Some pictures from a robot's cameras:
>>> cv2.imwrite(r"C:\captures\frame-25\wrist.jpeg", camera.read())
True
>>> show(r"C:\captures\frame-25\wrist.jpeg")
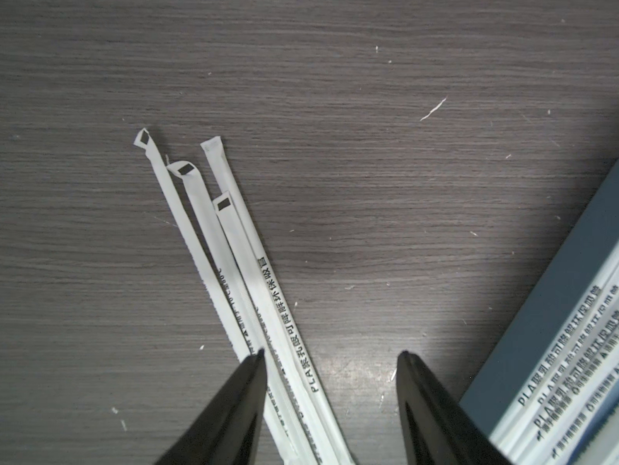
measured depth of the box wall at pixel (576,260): 151 mm.
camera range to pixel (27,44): 183 mm.
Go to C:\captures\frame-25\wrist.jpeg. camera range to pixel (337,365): 175 mm.
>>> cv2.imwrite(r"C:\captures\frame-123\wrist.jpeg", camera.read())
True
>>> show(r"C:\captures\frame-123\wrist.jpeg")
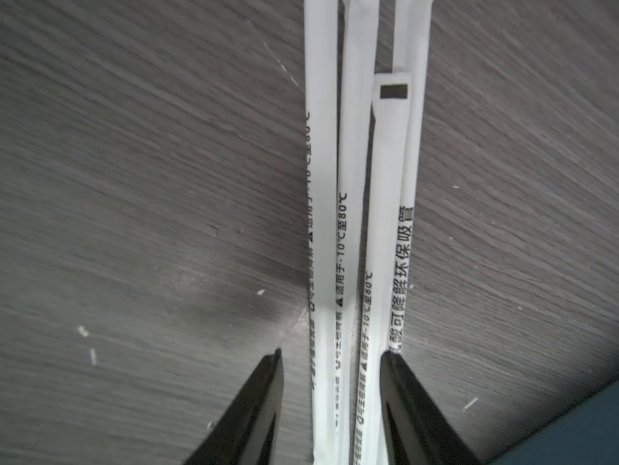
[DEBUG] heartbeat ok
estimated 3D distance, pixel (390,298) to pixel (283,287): 48 mm.
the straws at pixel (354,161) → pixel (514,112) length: 73 mm.
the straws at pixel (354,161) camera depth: 98 mm.
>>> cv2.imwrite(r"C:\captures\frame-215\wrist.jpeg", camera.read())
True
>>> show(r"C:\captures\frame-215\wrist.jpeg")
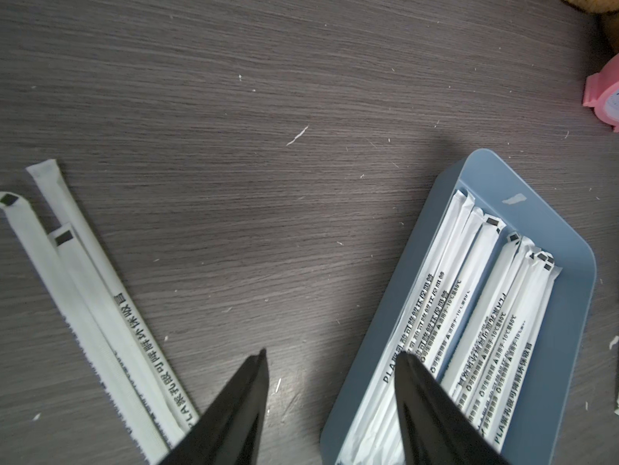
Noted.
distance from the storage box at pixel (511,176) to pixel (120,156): 291 mm.
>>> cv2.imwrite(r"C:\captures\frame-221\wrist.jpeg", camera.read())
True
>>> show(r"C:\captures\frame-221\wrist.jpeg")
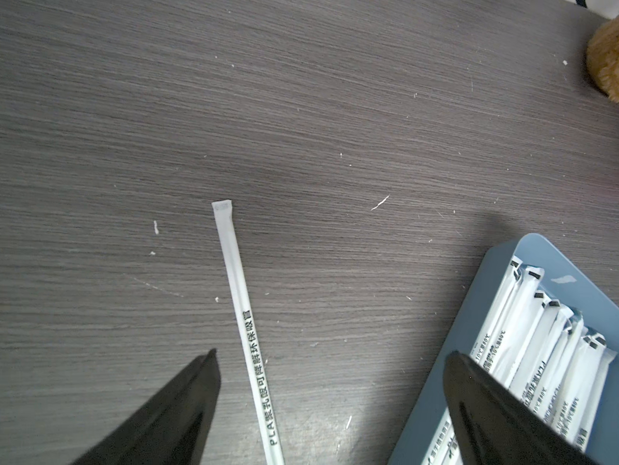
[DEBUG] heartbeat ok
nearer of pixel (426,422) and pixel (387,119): Pixel (426,422).
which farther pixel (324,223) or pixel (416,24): Pixel (416,24).
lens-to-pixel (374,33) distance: 272 mm.
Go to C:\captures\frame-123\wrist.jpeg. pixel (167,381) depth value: 115 mm.
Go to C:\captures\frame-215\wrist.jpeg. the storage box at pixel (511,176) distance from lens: 208 mm.
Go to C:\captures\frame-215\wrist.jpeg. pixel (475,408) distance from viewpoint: 216 mm.
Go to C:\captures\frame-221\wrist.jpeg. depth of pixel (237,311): 200 mm.
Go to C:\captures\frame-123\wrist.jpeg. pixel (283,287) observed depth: 110 mm.
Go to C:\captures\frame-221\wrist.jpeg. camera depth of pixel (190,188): 208 mm.
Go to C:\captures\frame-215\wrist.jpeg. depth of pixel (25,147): 156 mm.
